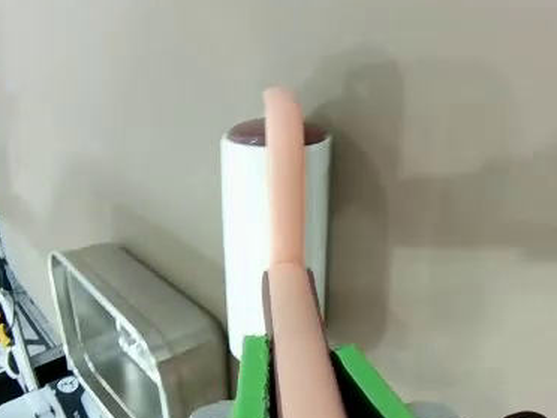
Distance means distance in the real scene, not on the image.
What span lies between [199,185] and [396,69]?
0.157 meters

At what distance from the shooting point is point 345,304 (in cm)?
25.0

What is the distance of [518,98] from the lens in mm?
165

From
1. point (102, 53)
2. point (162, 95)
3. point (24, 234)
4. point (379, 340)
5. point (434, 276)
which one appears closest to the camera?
point (434, 276)

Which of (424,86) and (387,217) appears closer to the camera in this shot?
(424,86)

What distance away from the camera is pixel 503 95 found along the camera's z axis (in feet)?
0.554

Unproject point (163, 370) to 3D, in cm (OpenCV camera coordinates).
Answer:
(-6.7, 9.2, 30.0)

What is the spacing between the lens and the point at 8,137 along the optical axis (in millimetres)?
678

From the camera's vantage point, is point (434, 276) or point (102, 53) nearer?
point (434, 276)

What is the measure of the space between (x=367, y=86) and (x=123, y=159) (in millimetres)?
238

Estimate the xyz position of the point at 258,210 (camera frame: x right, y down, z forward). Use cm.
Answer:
(-0.8, 0.1, 20.3)

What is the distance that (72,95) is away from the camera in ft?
1.494

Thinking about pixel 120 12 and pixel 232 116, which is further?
pixel 120 12

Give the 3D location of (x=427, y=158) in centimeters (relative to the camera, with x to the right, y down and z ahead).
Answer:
(5.6, -2.0, 19.9)

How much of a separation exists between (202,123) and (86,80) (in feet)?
0.578

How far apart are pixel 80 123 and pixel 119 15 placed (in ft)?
0.421

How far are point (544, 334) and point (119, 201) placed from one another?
13.14 inches

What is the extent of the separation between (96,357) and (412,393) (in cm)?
32.1

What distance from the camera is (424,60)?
0.624 feet

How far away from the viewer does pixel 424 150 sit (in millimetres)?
199

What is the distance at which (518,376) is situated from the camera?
0.609 feet

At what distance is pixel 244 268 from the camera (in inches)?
8.54

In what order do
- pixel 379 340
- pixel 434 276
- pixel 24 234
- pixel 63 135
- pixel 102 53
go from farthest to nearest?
pixel 24 234 > pixel 63 135 > pixel 102 53 > pixel 379 340 > pixel 434 276
